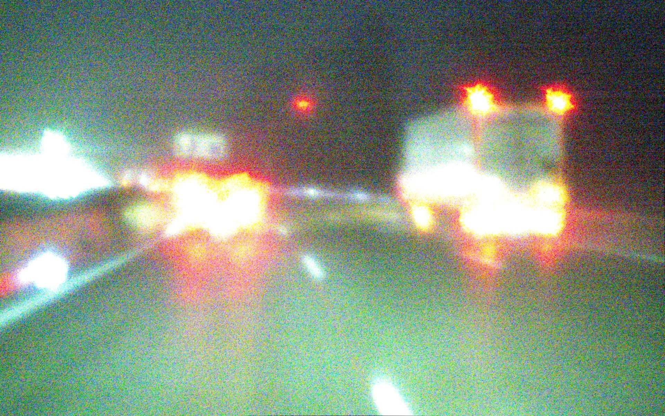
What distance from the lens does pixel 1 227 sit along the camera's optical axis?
741 inches

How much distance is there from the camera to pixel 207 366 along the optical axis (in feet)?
33.0

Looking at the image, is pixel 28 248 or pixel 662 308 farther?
pixel 28 248

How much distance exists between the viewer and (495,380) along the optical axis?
9.64 meters

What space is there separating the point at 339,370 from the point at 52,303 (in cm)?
704

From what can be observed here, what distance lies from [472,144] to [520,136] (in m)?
1.30

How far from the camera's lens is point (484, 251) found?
106 feet

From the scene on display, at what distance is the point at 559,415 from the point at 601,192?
24.6m

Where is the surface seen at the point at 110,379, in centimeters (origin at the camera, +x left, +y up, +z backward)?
(177, -141, -956)

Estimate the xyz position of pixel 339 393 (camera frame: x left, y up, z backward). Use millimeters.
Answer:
(-70, -1411, -8866)

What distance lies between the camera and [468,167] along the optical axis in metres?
32.2

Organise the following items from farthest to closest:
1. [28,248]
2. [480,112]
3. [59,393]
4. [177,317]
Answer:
1. [480,112]
2. [28,248]
3. [177,317]
4. [59,393]

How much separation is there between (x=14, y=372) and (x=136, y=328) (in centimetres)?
289

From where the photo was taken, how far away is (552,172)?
32187 millimetres

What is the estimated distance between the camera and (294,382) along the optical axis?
9.37 meters

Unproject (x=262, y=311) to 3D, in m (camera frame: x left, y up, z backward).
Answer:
(0.83, -1.31, -14.48)

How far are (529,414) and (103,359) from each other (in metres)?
4.12

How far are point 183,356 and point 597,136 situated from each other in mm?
23467

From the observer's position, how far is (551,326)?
506 inches

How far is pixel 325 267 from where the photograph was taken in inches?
913

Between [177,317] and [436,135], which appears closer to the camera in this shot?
[177,317]

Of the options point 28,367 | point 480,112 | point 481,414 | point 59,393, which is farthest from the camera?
point 480,112

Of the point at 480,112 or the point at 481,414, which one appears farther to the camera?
the point at 480,112
